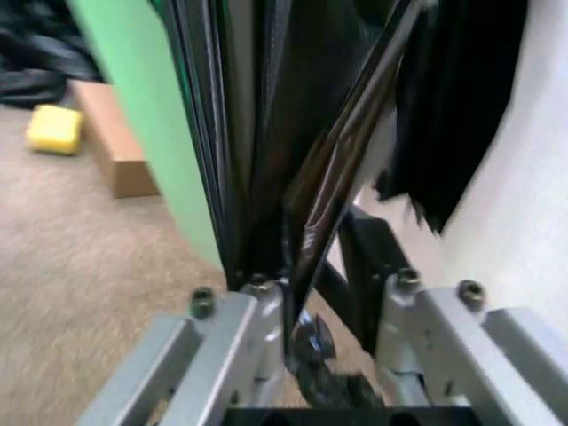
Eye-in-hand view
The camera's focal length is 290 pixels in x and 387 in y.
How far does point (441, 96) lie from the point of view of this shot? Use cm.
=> 29.4 cm
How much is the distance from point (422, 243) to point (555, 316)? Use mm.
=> 154 mm
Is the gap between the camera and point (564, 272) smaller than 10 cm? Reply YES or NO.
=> NO
